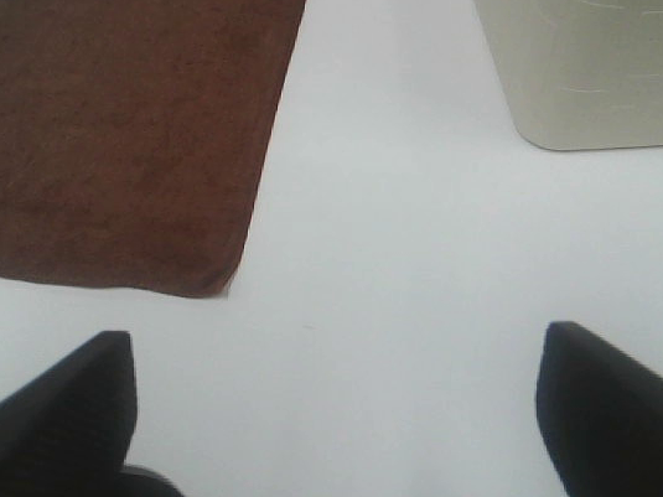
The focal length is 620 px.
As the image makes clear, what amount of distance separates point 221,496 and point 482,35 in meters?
0.42

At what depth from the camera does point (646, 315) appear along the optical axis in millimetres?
381

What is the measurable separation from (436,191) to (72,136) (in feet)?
0.93

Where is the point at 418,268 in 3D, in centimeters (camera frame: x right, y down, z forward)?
(5.6, 1.3, 40.4)

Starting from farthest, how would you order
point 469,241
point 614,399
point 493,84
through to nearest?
point 493,84
point 469,241
point 614,399

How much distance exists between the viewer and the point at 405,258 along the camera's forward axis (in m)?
0.41

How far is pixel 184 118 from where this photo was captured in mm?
489

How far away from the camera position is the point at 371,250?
41.3cm

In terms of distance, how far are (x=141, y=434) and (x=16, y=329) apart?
111 mm

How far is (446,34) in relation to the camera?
1.782ft

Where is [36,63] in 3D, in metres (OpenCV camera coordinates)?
(-0.254, -0.159, 0.530)

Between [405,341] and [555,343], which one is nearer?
[555,343]

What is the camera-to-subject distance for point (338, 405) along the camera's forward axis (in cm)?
35.4

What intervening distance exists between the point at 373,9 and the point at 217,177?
23.9cm

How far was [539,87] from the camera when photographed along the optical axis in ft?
1.39

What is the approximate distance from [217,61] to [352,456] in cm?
35.0

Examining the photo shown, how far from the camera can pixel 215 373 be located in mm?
367

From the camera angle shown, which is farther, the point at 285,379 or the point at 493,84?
the point at 493,84

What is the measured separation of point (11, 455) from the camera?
7.9cm

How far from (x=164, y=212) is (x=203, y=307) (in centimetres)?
8.5

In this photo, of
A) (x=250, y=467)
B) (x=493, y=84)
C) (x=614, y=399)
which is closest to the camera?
(x=614, y=399)

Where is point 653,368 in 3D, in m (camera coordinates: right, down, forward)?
(0.184, 0.068, 0.362)

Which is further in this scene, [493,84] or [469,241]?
[493,84]
